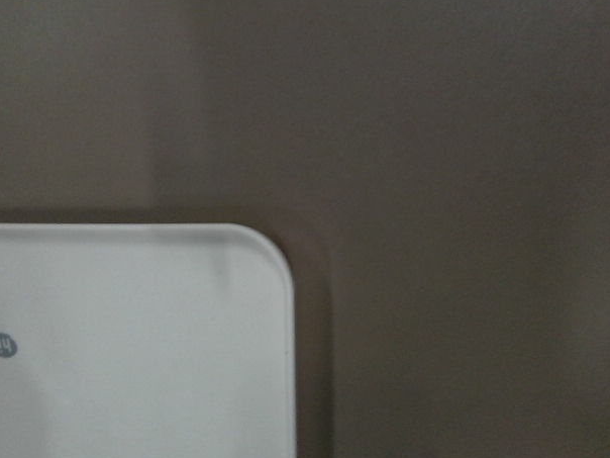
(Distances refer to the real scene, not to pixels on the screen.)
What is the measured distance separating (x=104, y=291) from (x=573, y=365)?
0.783 feet

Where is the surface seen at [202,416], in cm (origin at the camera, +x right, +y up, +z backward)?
(-5.6, -10.2, -25.5)

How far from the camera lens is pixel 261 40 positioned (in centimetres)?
22.8

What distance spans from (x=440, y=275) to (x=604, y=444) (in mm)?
100

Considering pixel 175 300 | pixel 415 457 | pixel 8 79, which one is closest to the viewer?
pixel 415 457

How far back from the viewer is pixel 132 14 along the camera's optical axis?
0.247m

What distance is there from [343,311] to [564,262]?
10.1 centimetres

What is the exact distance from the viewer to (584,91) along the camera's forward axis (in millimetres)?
191

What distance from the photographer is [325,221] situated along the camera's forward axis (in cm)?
22.9

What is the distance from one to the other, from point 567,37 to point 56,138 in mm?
265

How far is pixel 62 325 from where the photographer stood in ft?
0.897

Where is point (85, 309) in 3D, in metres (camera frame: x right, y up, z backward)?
(-0.126, -0.046, -0.268)

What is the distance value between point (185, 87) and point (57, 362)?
178 millimetres

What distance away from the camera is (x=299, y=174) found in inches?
9.05

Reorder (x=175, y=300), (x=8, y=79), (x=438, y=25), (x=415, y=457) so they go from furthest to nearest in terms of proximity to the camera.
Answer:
(x=8, y=79) → (x=175, y=300) → (x=415, y=457) → (x=438, y=25)

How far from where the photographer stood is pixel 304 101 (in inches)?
8.88

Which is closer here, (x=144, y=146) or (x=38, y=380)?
(x=144, y=146)

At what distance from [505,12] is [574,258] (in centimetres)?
10.8

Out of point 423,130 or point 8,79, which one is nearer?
point 423,130

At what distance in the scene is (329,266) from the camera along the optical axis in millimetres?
230

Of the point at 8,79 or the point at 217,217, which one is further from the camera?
the point at 8,79

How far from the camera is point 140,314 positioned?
258 millimetres

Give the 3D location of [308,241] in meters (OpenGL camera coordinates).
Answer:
(0.002, -0.006, -0.232)
